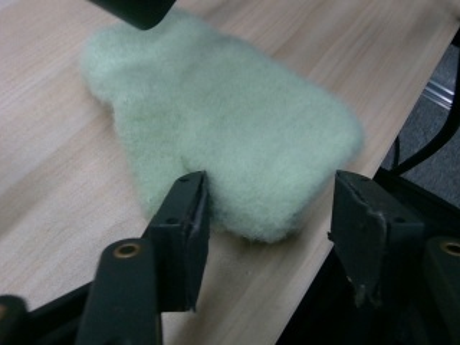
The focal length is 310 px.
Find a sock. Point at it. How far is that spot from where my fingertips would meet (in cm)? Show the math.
Where the fingertips would meet: pixel (273, 193), depth ≈ 11.4 cm
Sock: pixel (222, 122), depth ≈ 9.9 cm
Forward = object depth − fingertip depth = 9.9 − 11.4 = -1.5 cm
Right of the fingertips ≈ -1.8 cm
Down from the fingertips ≈ -2.3 cm
Total distance = √(forward² + right² + down²) = √((-1.5)² + (-1.8)² + (-2.3)²) = 3.3 cm
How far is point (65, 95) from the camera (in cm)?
13.5
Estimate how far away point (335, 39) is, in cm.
17.0
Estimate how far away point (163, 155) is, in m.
0.098
